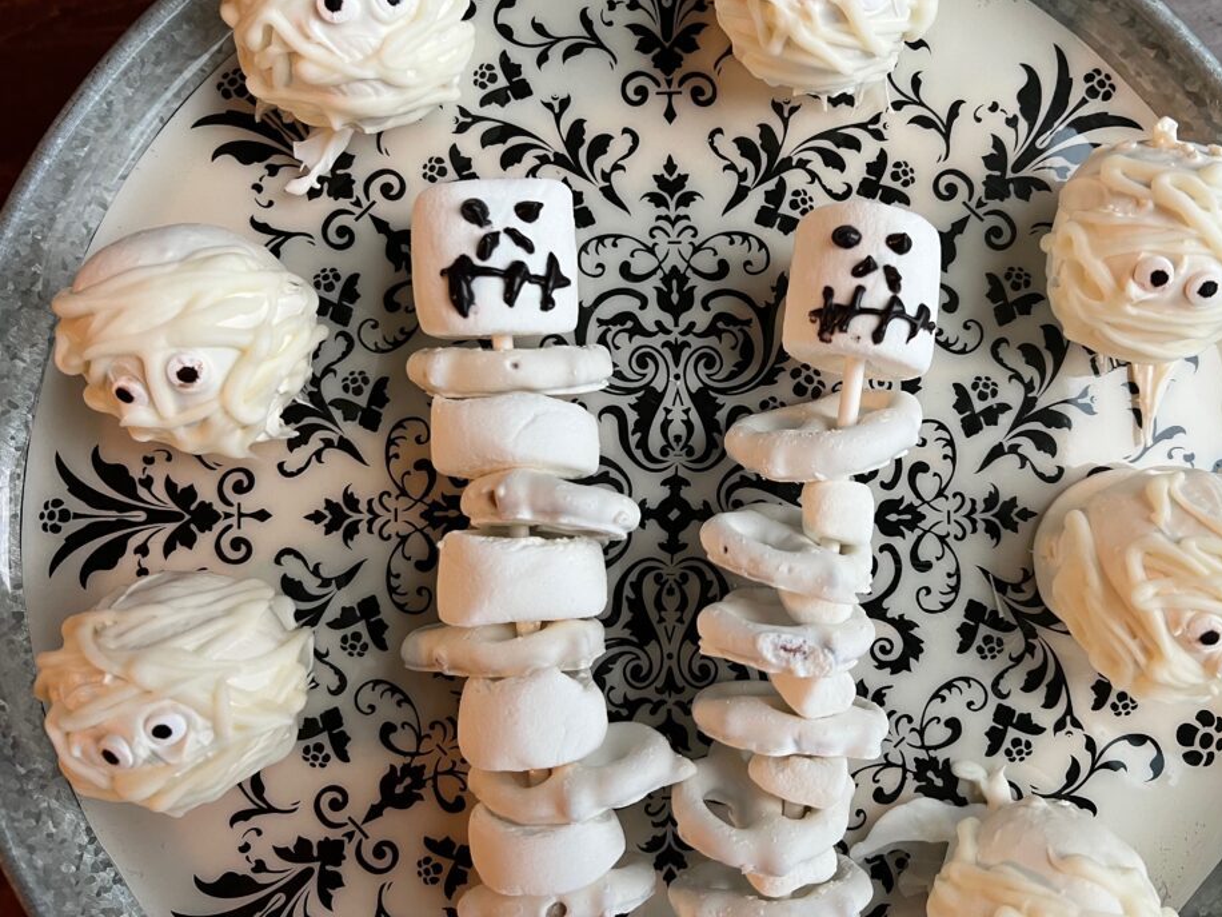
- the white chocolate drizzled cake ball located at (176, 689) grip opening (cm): 4.7
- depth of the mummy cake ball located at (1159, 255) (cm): 27.7
